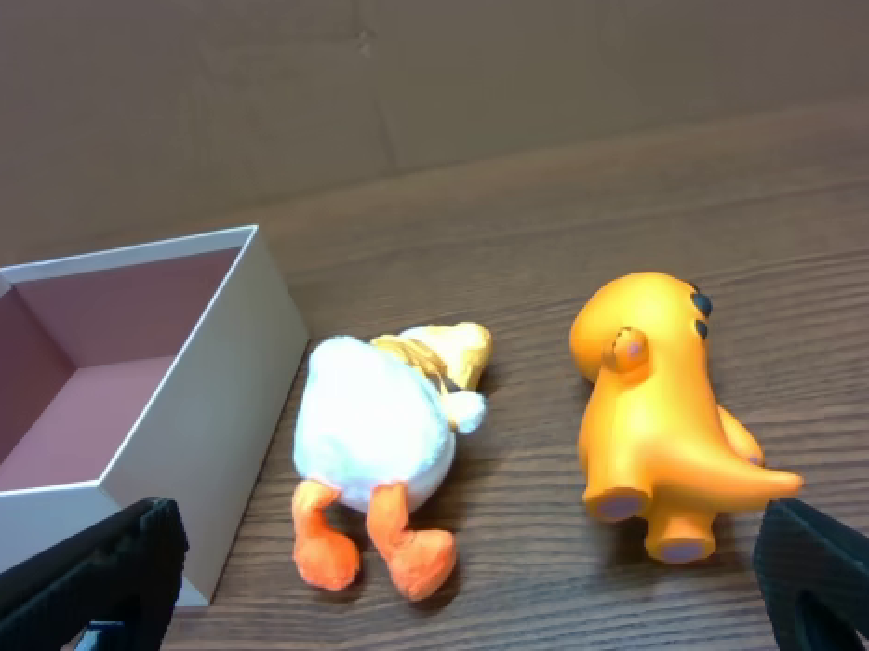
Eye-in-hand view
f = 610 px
(1) Once the photo is flipped left to right, which side of the frame holds the orange toy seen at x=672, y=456, left or right?
Solution: left
(2) Would rotating the camera to the left push the orange toy further from the centre of view?
Solution: yes
